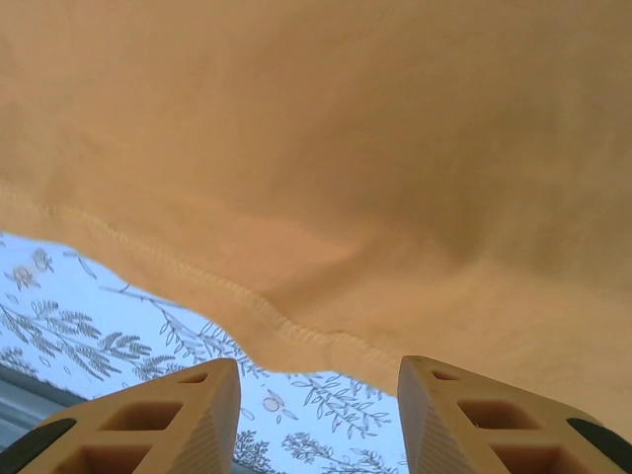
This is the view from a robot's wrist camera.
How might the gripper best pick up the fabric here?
Pinch it gently by the hemmed edge.
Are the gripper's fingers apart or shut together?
Apart; the gripper is open.
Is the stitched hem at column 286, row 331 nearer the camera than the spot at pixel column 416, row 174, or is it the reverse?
The spot at pixel column 416, row 174.
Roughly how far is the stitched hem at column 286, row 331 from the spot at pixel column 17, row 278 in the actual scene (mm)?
134 mm.
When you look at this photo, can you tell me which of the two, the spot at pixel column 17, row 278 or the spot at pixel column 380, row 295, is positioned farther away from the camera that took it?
The spot at pixel column 17, row 278.
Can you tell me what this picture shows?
A robot gripper's two fingers hover near the stitched edge of an orange-yellow cloth lying over a white surface with a grey botanical print.
